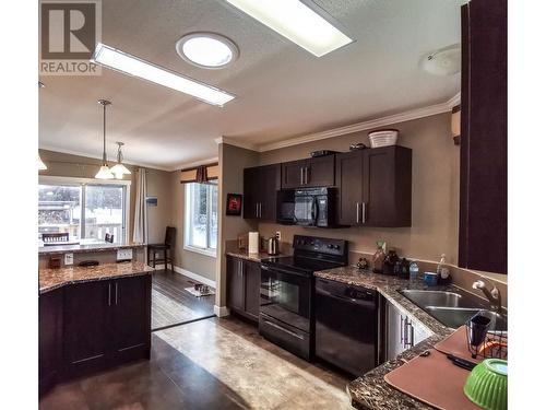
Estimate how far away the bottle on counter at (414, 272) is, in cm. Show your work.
Edge pixels: (413, 261), (413, 280)
Physical size: about 18.2 cm
Size in the image = 280 - 261 = 19 px
Focal length: about 300 px
Depth = focal length * physical size / size in the image = 300 * 18.2 / 19 = 287.4 cm
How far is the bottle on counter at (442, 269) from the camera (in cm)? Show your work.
Edge pixels: (440, 255), (446, 280)
Physical size: about 22.0 cm
Size in the image = sqrt((446 - 440)^2 + (280 - 255)^2) = 26 px
Depth = focal length * physical size / size in the image = 300 * 22.0 / 26 = 253.8 cm
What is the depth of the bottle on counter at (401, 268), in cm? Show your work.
Edge pixels: (402, 257), (402, 278)
Physical size: about 19.6 cm
Size in the image = 278 - 257 = 21 px
Depth = focal length * physical size / size in the image = 300 * 19.6 / 21 = 280.0 cm
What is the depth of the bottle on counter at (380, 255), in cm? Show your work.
Edge pixels: (382, 240), (376, 272)
Physical size: about 33.0 cm
Size in the image = sqrt((382 - 376)^2 + (272 - 240)^2) = 33 px
Depth = focal length * physical size / size in the image = 300 * 33.0 / 33 = 300.0 cm
